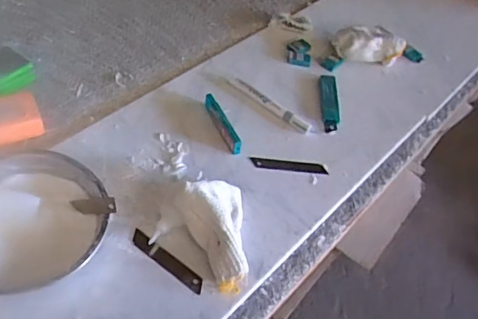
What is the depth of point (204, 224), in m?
0.50
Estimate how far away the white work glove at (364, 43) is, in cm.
79.9
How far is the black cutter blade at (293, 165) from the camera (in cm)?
64.2
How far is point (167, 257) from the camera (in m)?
0.52
